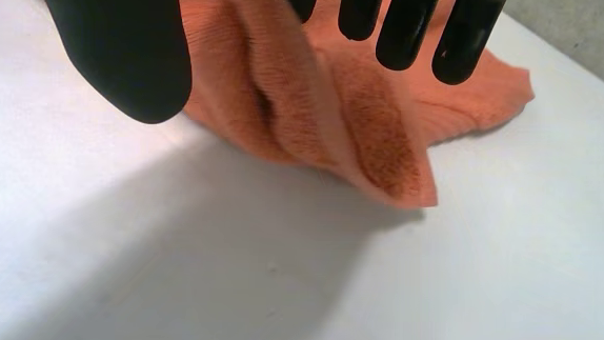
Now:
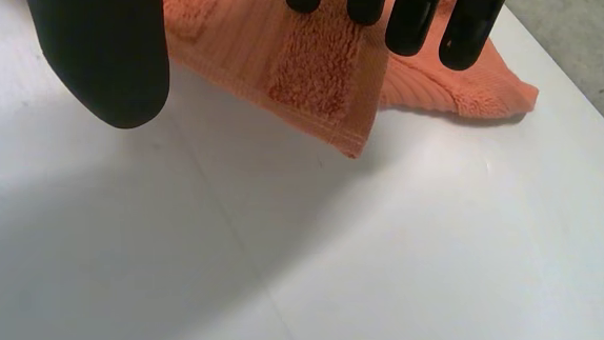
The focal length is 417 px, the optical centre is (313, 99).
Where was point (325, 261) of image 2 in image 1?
[432, 317]
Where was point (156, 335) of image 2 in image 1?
out of view
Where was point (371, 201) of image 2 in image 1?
[444, 244]
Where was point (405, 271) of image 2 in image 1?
[492, 297]
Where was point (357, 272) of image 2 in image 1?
[458, 315]
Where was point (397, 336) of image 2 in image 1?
out of view
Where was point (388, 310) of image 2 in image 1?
[493, 339]
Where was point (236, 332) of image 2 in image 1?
out of view
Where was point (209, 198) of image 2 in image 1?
[330, 300]
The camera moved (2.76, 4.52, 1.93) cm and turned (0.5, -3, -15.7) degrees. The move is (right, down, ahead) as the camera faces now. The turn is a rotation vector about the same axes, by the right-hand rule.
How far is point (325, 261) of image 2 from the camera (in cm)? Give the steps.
Match in image 1: (432, 317)
Lens distortion: small
Without the rotation = (432, 317) rotated by (-0.5, 3, 15.7) degrees = (391, 352)
Disparity in y = 352 - 261 = 91 px
Pixels from centre = 352 - 99 = 253 px
Depth = (focal length * move down - pixels from centre * move ahead) / disparity = (417 * 4.52 - 253 * 1.93) / 91 = (1884.84 - 488.29) / 91 = 1396.55 / 91 = 15.3 cm
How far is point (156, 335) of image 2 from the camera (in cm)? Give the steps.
Match in image 1: out of view, so can't triangulate
Estimated depth ≈ 10.6 cm
